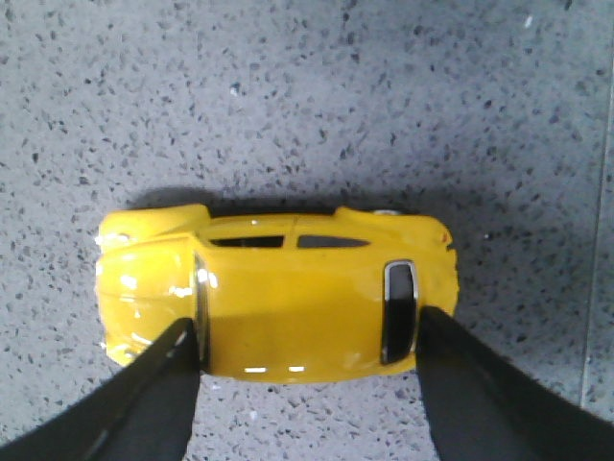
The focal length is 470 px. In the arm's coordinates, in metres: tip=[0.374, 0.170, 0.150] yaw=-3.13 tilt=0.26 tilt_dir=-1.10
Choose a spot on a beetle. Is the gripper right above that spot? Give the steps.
Beetle: at (289, 289)
Going straight down, the gripper lands at: (316, 349)
Offset right in the picture ~ -0.005 m
Offset up in the picture ~ 0.016 m
Picture right, in the arm's axes = (cos(yaw), sin(yaw)) = (cos(-3.13), sin(-3.13)) = (-1.000, -0.012)
Picture up, in the arm's axes = (-sin(yaw), cos(yaw)) = (0.012, -1.000)
Move = offset right * picture right + offset up * picture up = -0.005 * (-1.000, -0.012) + 0.016 * (0.012, -1.000) = (0.005, -0.016) m
Target = tip + move = (0.374, 0.170) + (0.005, -0.016) = (0.379, 0.154) m
Distance to move = sqrt(0.005**2 + (-0.016)**2) = 0.017 m
Lined up (within 0.02 m)? 0.017 < 0.02, so yes
